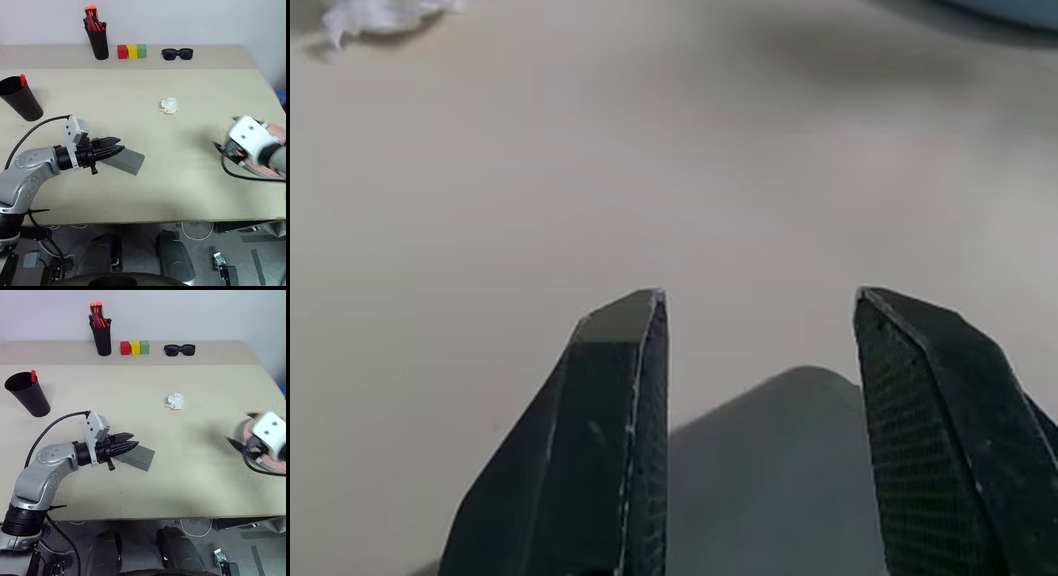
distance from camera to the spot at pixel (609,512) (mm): 63
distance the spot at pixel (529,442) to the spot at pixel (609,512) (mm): 11
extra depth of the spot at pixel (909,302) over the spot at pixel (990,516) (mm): 27
